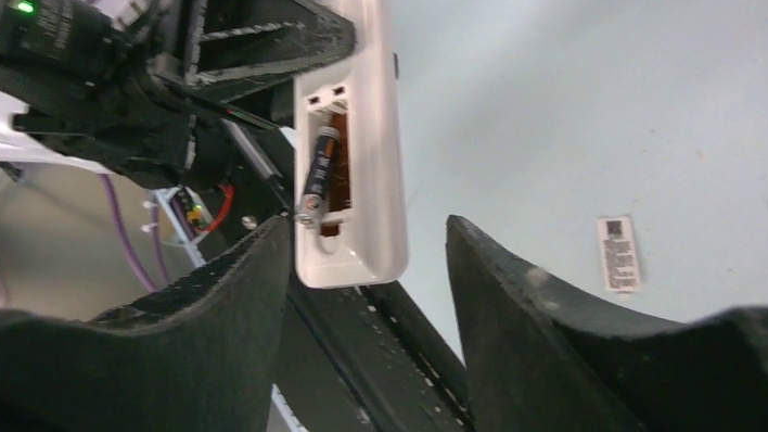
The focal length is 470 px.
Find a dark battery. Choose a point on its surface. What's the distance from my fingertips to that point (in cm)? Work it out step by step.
Where the fingertips would meet: at (367, 227), depth ≈ 14.9 cm
Dark battery: at (309, 212), depth ≈ 18.0 cm
Ahead = object depth - fingertip depth = 18.0 - 14.9 = 3.1 cm
Right of the fingertips ≈ -2.2 cm
Down from the fingertips ≈ -0.2 cm
Total distance = √(ahead² + right² + down²) = √(3.1² + (-2.2)² + (-0.2)²) = 3.8 cm
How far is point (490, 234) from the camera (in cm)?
39.3
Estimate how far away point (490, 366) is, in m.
0.096
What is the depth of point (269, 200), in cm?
47.5
